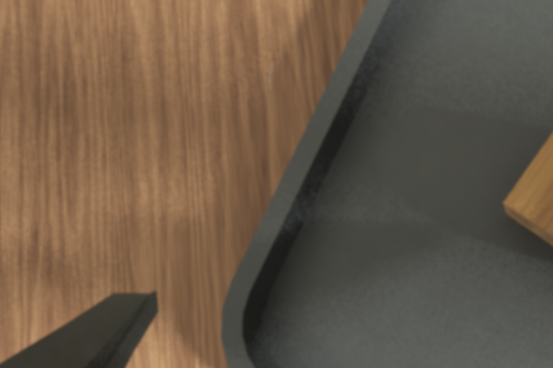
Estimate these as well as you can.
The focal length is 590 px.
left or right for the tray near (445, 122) right
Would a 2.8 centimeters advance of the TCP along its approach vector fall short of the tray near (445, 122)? yes
